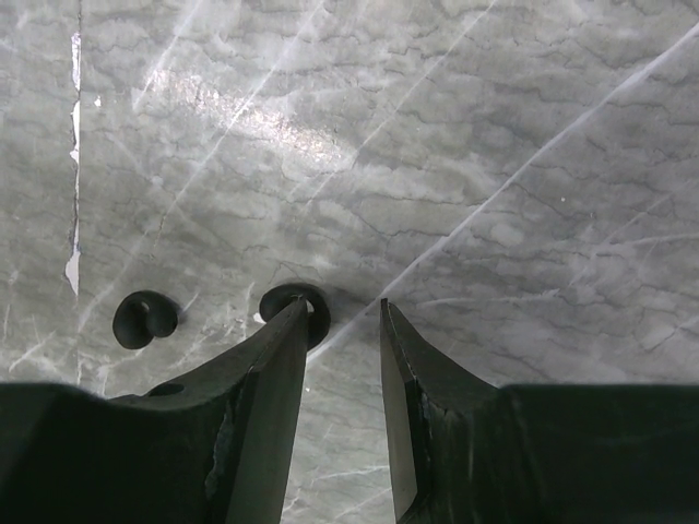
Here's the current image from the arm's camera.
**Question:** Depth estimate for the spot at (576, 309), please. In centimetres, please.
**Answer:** 14.2 cm

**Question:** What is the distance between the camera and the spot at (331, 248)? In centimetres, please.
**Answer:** 15.2 cm

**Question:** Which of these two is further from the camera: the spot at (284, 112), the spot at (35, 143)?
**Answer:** The spot at (35, 143)

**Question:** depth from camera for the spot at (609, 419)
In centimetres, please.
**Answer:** 3.2 cm

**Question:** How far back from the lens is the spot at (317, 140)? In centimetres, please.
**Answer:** 13.6 cm

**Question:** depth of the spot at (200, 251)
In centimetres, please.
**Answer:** 16.5 cm

